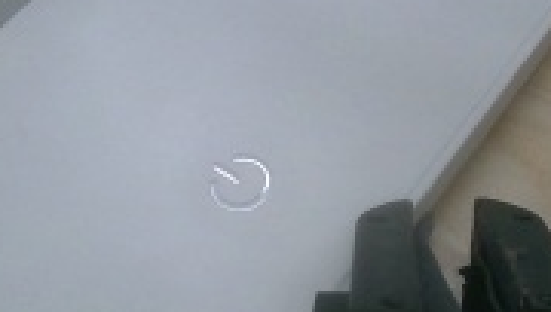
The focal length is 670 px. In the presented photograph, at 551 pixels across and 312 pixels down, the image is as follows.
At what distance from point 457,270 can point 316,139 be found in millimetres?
33

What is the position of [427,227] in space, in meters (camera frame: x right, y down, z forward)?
(0.024, 0.011, 0.103)

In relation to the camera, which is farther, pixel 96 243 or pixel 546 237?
pixel 96 243

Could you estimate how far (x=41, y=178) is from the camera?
0.379 feet

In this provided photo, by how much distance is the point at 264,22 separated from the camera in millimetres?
122

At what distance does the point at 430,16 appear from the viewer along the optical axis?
0.117m

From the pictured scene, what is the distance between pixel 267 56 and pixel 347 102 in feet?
0.055

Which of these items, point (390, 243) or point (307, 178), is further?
point (307, 178)

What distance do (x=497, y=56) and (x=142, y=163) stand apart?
0.204ft

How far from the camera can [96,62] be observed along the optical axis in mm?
124

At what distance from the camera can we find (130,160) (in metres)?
0.114

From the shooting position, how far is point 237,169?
0.110m

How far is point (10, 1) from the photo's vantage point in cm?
12.8

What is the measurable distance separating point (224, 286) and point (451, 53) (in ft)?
0.179

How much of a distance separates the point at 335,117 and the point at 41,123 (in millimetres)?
50

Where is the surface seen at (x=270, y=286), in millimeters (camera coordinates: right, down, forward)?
(-1, 20, 100)

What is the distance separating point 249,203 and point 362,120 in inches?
0.91

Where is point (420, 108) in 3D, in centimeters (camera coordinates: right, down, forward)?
(2.4, -0.8, 11.0)

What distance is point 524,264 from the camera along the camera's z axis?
73 millimetres

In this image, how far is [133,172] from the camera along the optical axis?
0.372ft
